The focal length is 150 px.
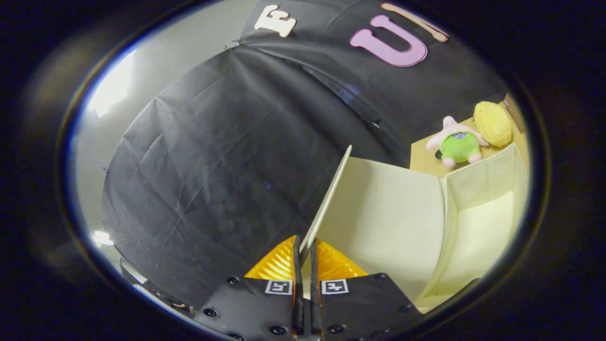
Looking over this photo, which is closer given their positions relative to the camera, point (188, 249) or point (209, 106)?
point (188, 249)

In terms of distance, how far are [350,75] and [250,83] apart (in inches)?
19.26

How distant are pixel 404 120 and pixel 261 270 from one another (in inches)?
32.52

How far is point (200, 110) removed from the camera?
0.486m

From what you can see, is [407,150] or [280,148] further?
[407,150]

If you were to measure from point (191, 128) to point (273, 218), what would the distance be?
0.518m

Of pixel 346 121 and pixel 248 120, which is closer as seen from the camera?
pixel 248 120

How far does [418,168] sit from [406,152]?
0.901 ft

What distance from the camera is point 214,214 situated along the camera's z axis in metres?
0.448

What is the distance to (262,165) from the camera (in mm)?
536

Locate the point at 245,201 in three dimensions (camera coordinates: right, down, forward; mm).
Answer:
(-206, 95, 492)

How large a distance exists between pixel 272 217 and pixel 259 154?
26.2cm

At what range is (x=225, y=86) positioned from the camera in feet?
1.782

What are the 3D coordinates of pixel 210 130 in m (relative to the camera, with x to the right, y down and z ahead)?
(-0.369, -0.200, 0.490)

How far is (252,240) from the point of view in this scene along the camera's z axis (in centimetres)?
47.2

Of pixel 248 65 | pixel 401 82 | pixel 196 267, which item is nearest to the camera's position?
pixel 196 267

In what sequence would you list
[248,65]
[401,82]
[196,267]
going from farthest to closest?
[248,65] > [401,82] > [196,267]

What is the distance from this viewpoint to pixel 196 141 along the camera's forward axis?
18.33 inches

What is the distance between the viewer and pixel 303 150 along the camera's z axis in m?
0.600

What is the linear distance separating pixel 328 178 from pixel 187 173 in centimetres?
54.4

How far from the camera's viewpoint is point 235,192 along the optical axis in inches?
19.10

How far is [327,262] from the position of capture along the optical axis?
0.309ft

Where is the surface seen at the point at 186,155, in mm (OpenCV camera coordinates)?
(-446, -91, 444)
